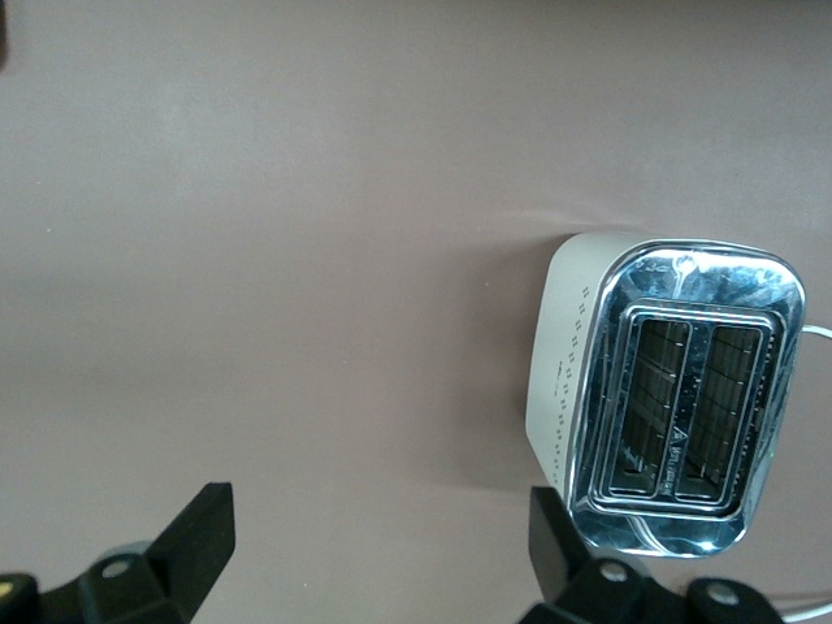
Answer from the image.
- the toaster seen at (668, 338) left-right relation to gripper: right
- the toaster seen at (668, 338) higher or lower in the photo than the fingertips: higher
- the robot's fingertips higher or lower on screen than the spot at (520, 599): higher
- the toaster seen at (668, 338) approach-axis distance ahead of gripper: 21 cm
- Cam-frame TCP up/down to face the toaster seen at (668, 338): up
